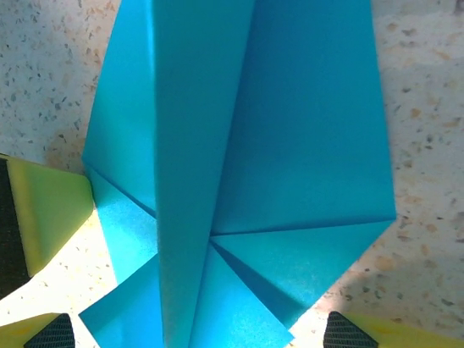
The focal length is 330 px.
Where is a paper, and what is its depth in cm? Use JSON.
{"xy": [237, 161], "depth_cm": 9.7}
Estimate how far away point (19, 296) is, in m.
0.179
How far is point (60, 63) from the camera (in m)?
0.128
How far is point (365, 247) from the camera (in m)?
0.088
